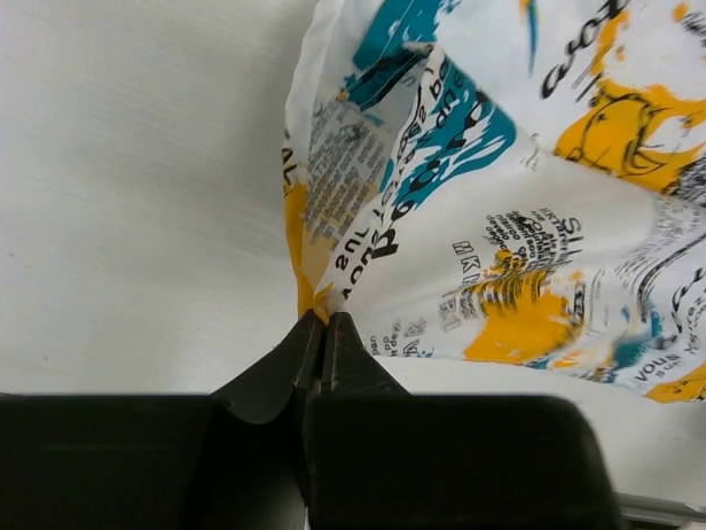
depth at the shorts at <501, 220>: 236 millimeters
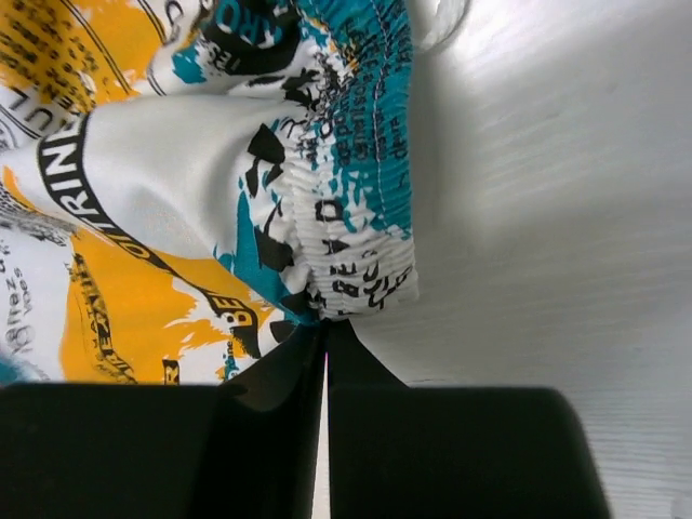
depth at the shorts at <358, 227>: 104 millimeters
